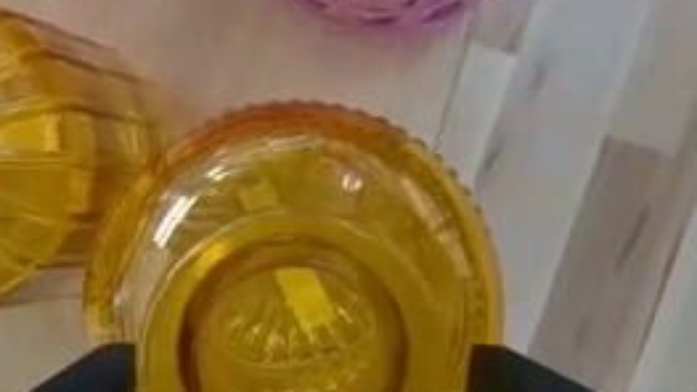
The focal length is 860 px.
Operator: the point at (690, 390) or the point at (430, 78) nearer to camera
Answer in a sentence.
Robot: Of the point at (690, 390) and the point at (430, 78), the camera is closer to the point at (430, 78).
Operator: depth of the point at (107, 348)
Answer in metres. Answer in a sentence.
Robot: The camera's distance to the point at (107, 348) comes out to 0.098 meters.
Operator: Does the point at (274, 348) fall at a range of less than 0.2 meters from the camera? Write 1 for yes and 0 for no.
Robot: 1
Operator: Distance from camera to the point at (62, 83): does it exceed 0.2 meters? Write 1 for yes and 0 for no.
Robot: 0
